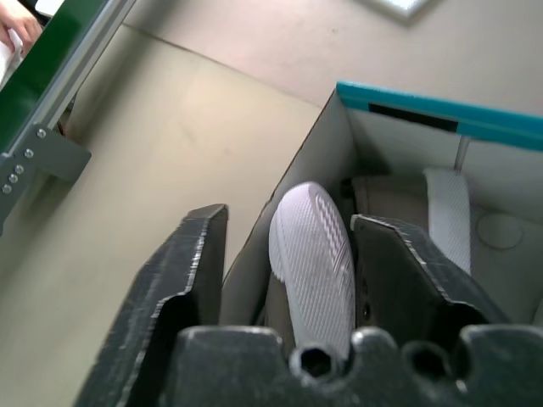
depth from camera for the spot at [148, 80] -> The depth is 15.5 in.
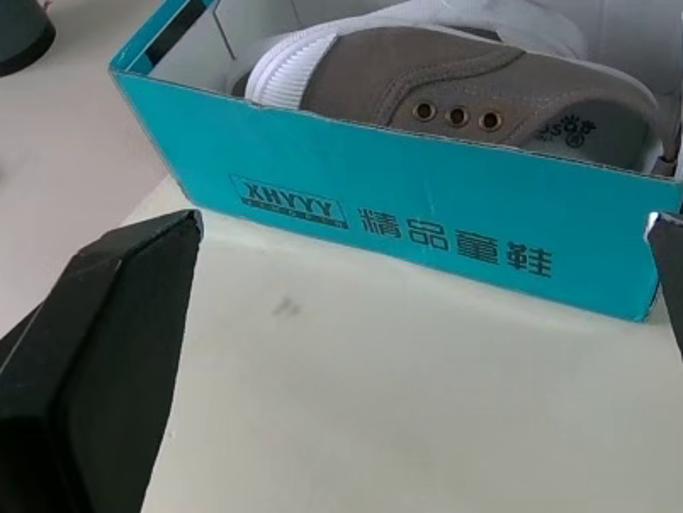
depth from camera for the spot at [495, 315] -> The depth is 10.9 in.
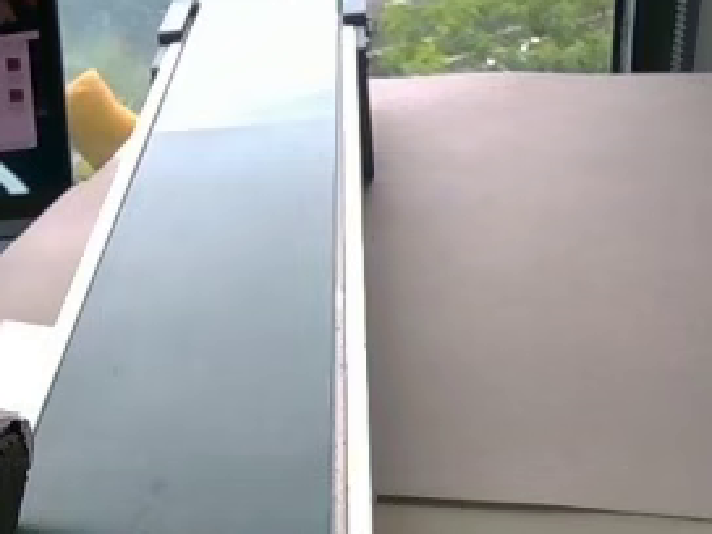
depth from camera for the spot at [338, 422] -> The depth is 10.1 in.
